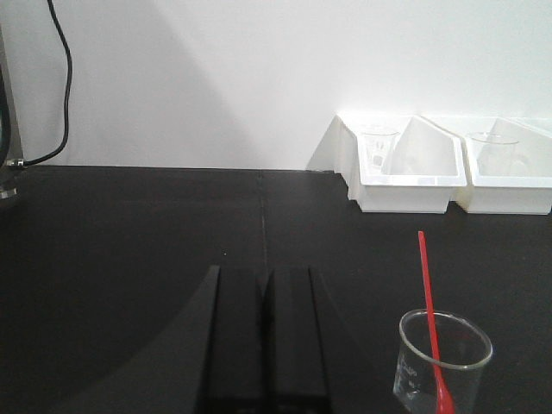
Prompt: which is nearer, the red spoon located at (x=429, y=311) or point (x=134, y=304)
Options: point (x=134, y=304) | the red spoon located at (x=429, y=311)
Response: the red spoon located at (x=429, y=311)

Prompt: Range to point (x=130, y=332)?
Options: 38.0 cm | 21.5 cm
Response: 38.0 cm

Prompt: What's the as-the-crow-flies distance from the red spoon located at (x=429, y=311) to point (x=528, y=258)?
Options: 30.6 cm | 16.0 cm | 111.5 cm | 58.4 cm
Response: 30.6 cm

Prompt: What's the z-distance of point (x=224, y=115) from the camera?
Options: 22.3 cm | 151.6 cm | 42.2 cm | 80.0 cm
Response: 80.0 cm

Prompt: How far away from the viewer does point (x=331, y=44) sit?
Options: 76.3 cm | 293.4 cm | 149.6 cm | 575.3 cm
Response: 76.3 cm

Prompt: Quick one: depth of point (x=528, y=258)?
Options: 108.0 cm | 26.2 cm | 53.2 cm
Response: 53.2 cm

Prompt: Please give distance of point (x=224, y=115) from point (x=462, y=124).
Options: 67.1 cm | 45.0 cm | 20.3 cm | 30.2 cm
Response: 45.0 cm

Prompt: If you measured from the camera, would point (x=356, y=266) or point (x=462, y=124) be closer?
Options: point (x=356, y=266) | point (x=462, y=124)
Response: point (x=356, y=266)

